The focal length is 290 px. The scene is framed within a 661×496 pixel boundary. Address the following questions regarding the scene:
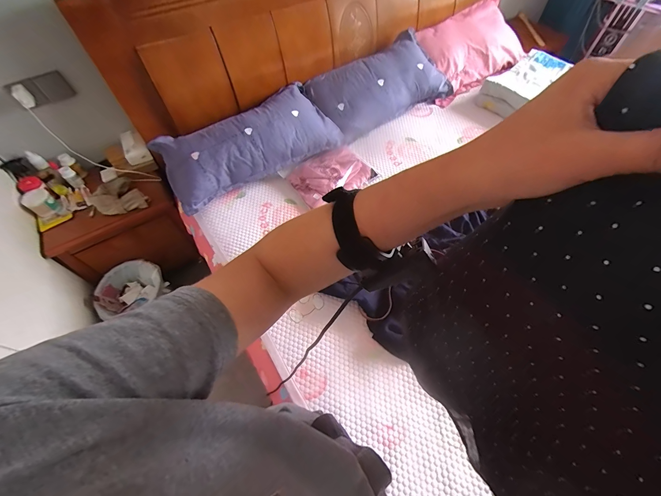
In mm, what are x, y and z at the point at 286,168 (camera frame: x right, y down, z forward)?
(-181, -327, 1202)

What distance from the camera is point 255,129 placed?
1.096 meters

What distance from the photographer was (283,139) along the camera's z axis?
1.118m

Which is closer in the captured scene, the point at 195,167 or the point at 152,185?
the point at 195,167

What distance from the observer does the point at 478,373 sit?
0.288 metres

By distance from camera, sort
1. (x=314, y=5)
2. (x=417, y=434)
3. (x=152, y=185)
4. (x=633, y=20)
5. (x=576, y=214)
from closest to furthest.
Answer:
(x=576, y=214) → (x=417, y=434) → (x=314, y=5) → (x=152, y=185) → (x=633, y=20)

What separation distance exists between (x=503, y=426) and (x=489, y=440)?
1.55 inches

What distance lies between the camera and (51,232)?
1.121 metres

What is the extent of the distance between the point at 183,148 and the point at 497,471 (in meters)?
1.230

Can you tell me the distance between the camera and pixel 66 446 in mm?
136

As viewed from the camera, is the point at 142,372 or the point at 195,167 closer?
the point at 142,372

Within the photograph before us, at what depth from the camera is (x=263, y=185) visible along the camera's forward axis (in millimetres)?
1175

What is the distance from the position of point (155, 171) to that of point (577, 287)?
4.950ft

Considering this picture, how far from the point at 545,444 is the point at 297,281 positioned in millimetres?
254

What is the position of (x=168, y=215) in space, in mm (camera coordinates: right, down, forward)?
(-683, -137, 1228)

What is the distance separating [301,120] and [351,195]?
3.469ft

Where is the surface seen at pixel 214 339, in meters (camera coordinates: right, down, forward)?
(-0.086, 0.068, 0.215)

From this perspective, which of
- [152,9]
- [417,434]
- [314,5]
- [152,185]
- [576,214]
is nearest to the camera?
[576,214]

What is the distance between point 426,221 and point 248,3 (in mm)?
1255

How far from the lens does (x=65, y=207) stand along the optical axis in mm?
1164

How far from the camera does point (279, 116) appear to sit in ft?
3.743

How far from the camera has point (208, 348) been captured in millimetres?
211

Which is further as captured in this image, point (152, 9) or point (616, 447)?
point (152, 9)
